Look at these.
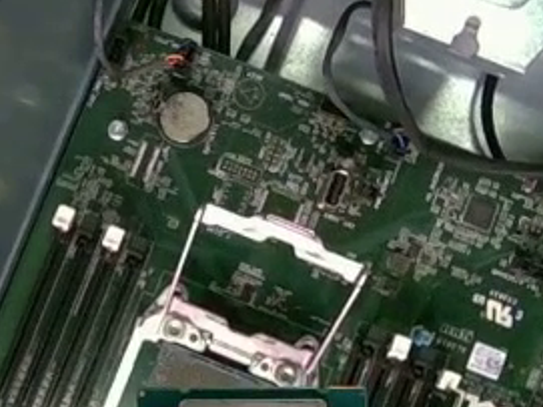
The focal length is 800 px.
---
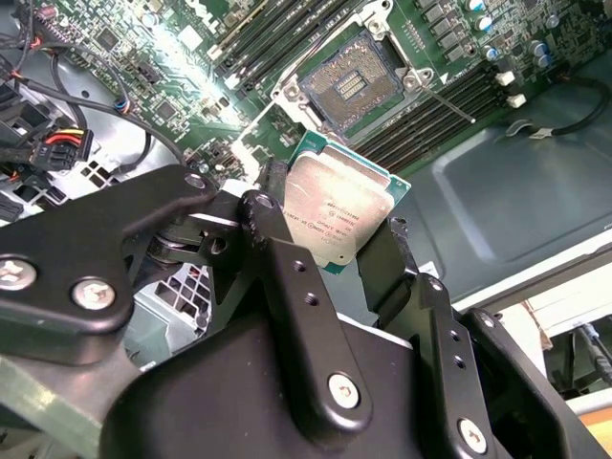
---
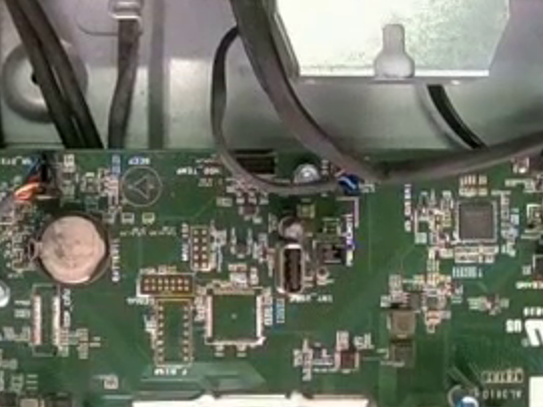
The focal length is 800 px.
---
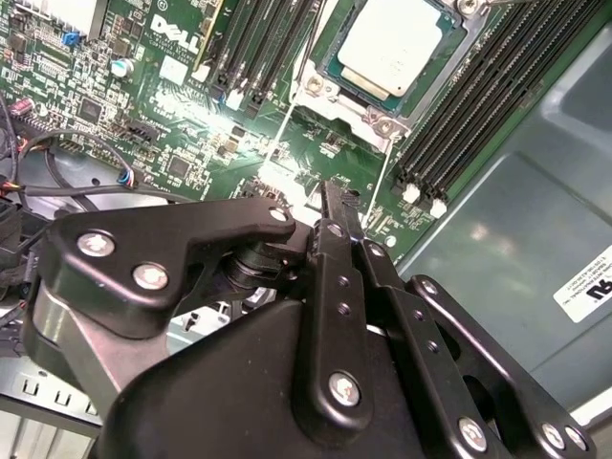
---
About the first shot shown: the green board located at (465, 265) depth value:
320 mm
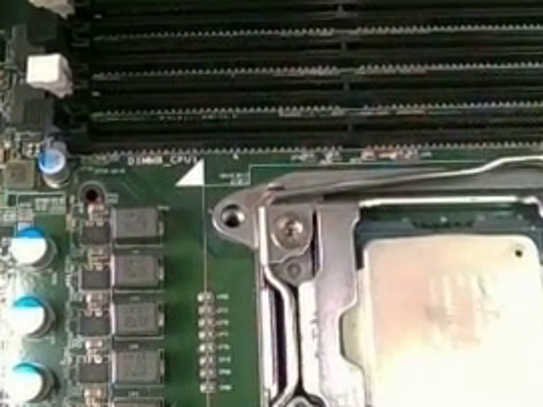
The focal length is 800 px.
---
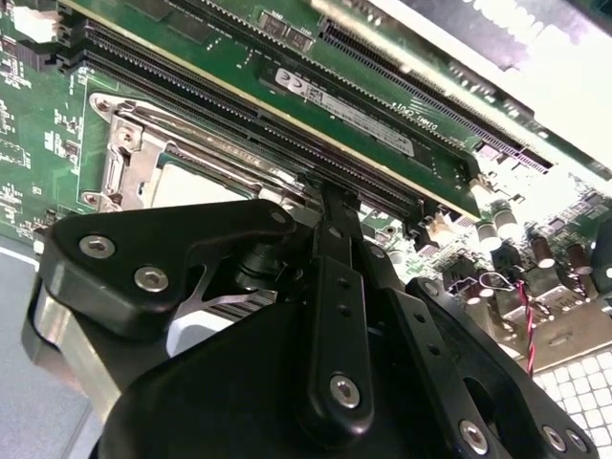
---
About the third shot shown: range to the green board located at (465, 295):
248 mm
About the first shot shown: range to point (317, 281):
317 mm
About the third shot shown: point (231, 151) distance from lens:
240 mm
